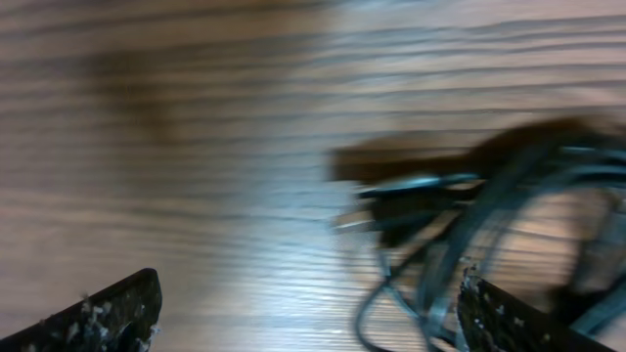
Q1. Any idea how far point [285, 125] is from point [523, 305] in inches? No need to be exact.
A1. 3

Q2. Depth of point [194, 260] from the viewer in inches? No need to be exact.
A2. 6

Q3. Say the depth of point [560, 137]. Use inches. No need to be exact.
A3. 5

